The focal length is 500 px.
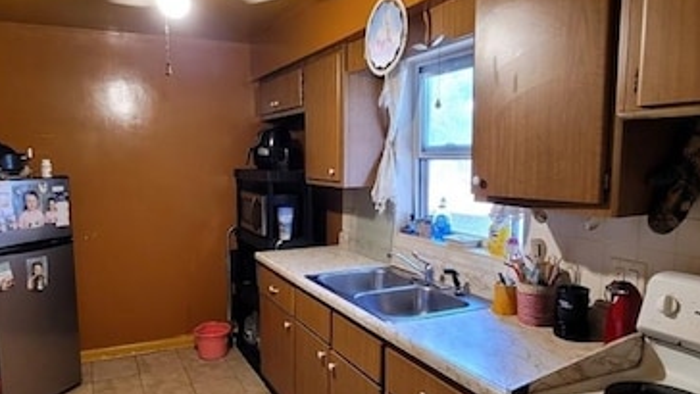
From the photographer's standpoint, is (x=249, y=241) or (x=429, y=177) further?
(x=249, y=241)

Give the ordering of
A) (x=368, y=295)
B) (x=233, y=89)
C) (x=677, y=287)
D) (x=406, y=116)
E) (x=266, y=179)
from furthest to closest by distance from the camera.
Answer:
1. (x=233, y=89)
2. (x=266, y=179)
3. (x=406, y=116)
4. (x=368, y=295)
5. (x=677, y=287)

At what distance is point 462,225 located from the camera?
240cm

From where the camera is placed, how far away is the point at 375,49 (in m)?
2.16

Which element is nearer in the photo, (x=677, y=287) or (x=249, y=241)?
(x=677, y=287)

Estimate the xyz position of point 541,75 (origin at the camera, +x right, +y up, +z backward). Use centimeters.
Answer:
(53, 34, -148)

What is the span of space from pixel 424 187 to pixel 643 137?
1.32 metres

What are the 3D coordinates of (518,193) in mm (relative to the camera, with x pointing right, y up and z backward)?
(505, 9, -1583)

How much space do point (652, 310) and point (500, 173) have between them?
1.81 ft

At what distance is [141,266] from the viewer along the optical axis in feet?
11.4

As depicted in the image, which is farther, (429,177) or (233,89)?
(233,89)

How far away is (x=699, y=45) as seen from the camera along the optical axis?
116 centimetres

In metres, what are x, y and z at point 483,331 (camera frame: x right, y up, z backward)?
(0.43, -0.44, -1.66)

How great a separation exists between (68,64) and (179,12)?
1.74m

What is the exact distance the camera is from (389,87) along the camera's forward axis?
253 centimetres

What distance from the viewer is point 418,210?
2.65 metres

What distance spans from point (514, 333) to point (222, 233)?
8.54ft

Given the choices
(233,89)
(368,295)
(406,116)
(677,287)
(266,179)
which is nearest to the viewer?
(677,287)

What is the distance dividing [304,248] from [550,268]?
5.49ft

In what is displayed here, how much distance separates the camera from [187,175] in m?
3.60

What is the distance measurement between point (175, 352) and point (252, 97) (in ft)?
6.58

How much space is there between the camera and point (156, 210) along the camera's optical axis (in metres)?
3.52

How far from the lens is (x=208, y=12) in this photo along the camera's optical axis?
2.93 metres
